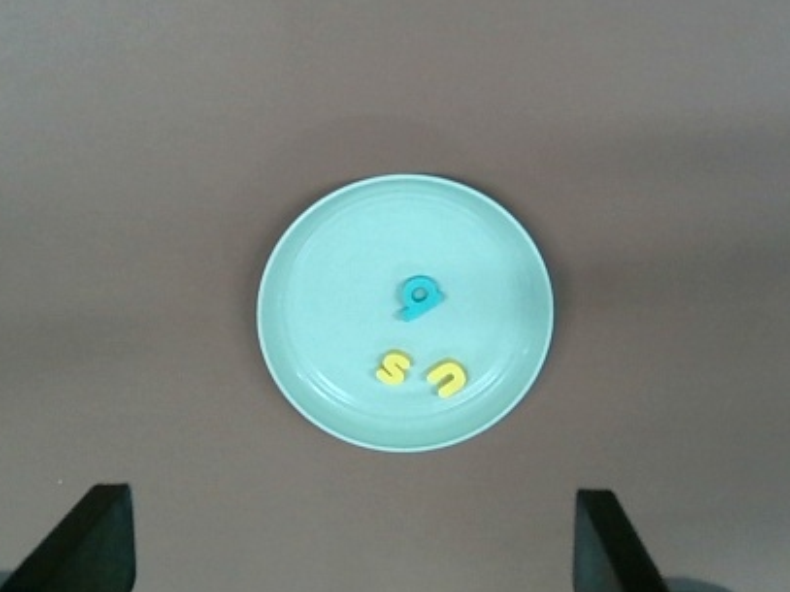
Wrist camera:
Is 50 cm more than the distance from the fingertips to the pale green plate at [336, 344]?

yes

